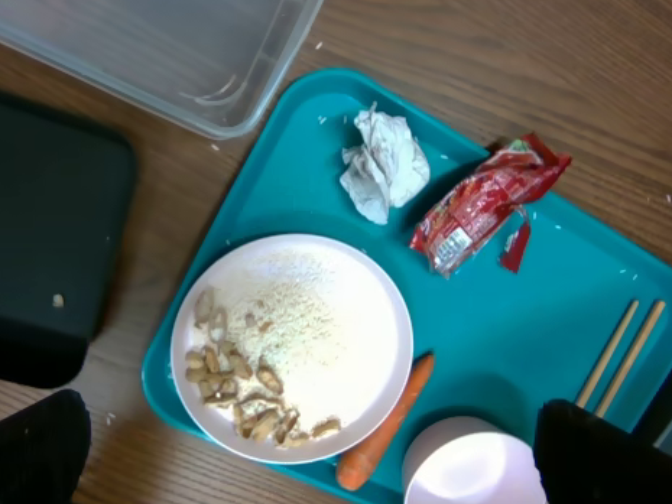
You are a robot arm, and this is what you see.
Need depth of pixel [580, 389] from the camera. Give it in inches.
17.0 inches
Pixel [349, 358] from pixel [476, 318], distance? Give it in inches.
4.5 inches
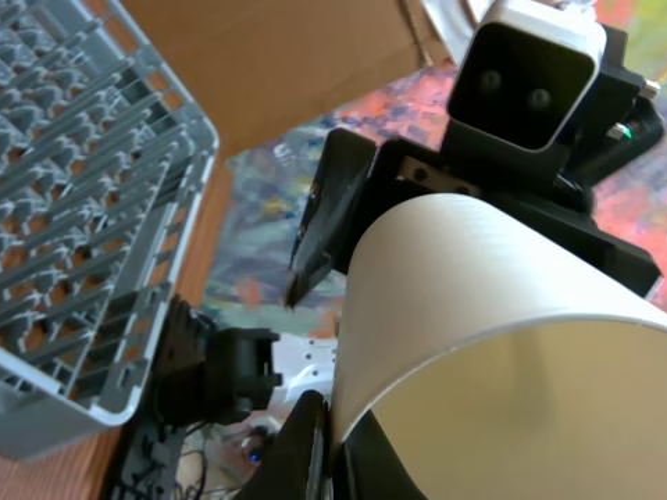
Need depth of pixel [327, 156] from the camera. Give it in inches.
6.9 inches
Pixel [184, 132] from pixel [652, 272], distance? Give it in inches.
25.7 inches
